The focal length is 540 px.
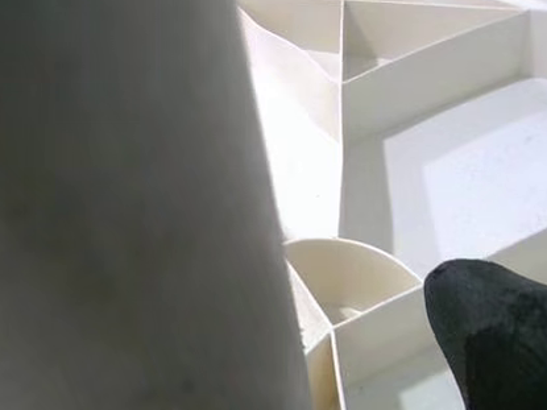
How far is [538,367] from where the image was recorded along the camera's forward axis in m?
0.069

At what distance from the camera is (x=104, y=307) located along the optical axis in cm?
5.1

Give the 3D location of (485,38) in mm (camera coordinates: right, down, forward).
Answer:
(139, -109, 369)

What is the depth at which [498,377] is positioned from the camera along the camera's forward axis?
75mm

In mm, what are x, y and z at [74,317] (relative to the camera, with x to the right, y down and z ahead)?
(-19, 11, 49)

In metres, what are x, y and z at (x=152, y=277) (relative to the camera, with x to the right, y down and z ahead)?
(-0.012, 0.007, 0.054)

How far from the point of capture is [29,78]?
0.046 meters

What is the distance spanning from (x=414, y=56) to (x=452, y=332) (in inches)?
11.64

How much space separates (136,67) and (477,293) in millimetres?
61

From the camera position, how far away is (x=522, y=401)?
0.070 m

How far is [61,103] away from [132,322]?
0.074ft

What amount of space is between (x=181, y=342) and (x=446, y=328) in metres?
0.051

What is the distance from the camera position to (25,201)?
0.144 ft

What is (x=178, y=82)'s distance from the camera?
58mm

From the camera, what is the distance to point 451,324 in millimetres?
89

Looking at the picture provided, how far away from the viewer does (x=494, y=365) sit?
0.076m

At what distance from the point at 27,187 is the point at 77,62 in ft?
0.043
